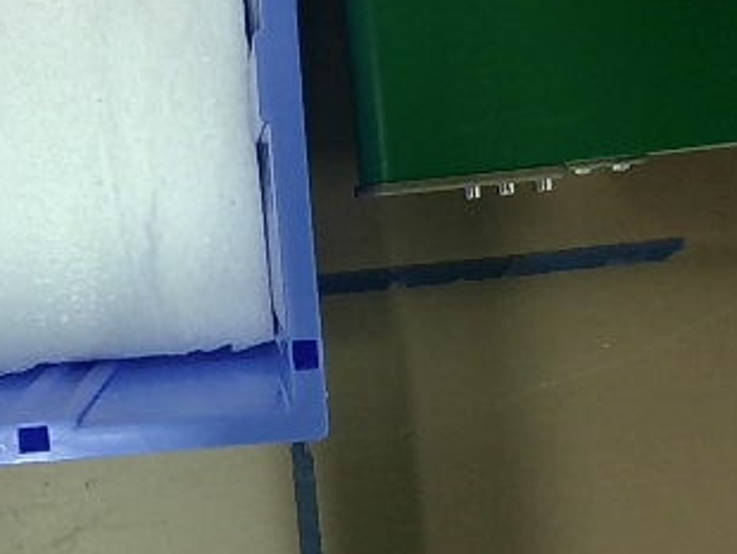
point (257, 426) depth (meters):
0.37
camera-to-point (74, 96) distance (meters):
0.46
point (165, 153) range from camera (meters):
0.47
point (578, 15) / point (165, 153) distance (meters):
0.18
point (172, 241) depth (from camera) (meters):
0.47
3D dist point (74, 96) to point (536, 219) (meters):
0.22
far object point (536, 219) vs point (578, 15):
point (536, 219)
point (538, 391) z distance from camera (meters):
0.53
